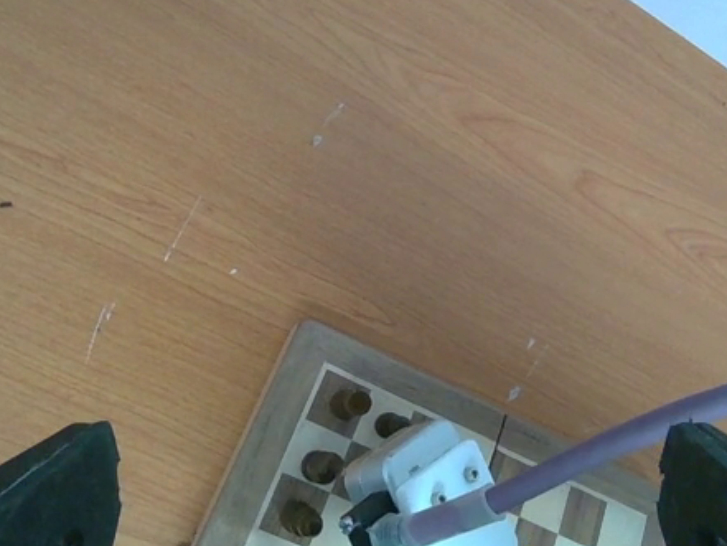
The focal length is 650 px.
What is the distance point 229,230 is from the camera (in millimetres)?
406

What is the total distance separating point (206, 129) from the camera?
415 mm

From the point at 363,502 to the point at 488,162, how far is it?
1.056ft

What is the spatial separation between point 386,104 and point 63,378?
0.898 ft

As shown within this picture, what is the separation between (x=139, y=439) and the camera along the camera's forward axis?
36.6cm

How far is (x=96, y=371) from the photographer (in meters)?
0.37

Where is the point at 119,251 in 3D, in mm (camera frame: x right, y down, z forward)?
(-143, -13, 383)

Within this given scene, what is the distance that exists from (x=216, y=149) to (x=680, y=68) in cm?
42.9

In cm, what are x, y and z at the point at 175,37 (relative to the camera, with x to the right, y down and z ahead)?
(-12.4, -15.6, 42.1)

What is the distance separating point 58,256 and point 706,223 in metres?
0.50

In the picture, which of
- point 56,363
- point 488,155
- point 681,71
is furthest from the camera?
point 681,71

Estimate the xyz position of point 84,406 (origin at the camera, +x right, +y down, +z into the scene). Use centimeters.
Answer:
(-15.2, 7.2, 36.1)

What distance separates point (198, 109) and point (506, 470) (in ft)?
0.99

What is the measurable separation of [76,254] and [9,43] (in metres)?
0.14

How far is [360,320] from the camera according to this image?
421 millimetres

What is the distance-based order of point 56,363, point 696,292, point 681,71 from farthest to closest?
point 681,71, point 696,292, point 56,363

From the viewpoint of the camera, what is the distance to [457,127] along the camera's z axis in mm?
476

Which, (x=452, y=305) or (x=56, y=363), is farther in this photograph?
(x=452, y=305)

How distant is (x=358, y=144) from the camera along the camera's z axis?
0.45m

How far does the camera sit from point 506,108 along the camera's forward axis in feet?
1.62

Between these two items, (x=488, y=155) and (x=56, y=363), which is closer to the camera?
(x=56, y=363)

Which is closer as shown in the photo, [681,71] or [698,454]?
[698,454]

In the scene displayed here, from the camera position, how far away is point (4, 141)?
14.75 inches
